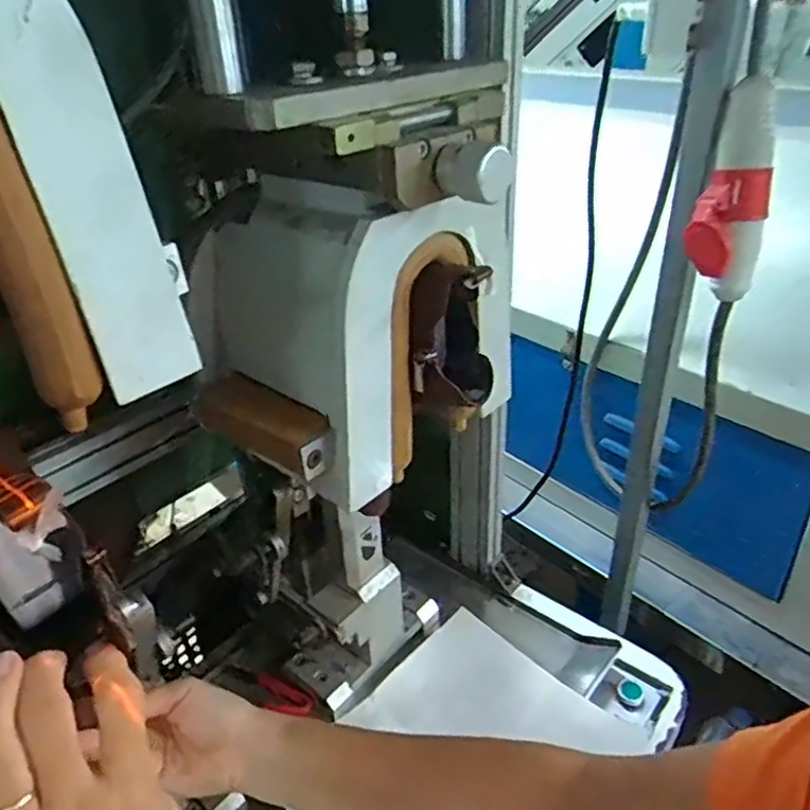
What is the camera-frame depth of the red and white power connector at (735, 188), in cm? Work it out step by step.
Edge pixels: (771, 79), (712, 290)
Actual size across the line of sight ≈ 20.4 cm
Size in the image = sqrt((771 - 712)^2 + (290 - 79)^2) = 219 px
Focal length ≈ 660 px
Depth = focal length * actual size / size in the image = 660 * 20.4 / 219 = 61.5 cm
